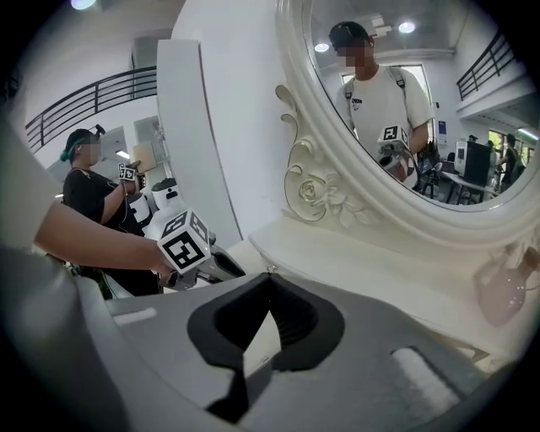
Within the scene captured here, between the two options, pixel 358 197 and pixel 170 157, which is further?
pixel 170 157

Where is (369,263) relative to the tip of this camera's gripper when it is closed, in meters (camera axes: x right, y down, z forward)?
(0.176, 0.033, 0.069)

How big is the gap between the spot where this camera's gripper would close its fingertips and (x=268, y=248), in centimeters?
16.4

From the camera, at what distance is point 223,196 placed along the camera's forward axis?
0.76 m

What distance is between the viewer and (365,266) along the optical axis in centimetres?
17.4

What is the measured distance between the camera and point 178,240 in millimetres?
170

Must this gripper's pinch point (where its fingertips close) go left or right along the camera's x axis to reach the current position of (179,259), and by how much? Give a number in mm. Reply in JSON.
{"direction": "left", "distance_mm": 137}

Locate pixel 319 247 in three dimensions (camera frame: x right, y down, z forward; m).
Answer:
(0.099, 0.070, 0.239)

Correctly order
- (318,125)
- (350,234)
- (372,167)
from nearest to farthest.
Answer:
(372,167)
(318,125)
(350,234)

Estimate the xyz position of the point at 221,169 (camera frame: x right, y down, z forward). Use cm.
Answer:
(-28.1, -25.6, 70.9)

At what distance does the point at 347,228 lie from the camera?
0.23 m

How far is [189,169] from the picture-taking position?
0.60m

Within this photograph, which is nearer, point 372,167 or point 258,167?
point 372,167

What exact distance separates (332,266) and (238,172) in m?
0.52

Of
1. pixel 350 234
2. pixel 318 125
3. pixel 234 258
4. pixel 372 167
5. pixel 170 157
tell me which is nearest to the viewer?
pixel 372 167

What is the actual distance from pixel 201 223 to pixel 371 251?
324 millimetres

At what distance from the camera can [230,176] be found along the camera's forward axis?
2.143ft

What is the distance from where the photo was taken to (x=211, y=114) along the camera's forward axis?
557mm

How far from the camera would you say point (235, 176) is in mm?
604

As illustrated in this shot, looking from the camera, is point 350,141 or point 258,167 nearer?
point 350,141

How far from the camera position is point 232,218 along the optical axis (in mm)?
830

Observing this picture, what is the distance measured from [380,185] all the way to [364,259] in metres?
0.13

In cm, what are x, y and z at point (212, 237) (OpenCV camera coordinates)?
(-11.8, 5.2, 25.0)

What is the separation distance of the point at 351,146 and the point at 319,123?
0.216 ft

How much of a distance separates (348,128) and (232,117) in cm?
43.7

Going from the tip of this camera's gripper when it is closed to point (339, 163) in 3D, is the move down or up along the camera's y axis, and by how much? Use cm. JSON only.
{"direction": "up", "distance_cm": 13.4}

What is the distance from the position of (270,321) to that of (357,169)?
1.008 feet
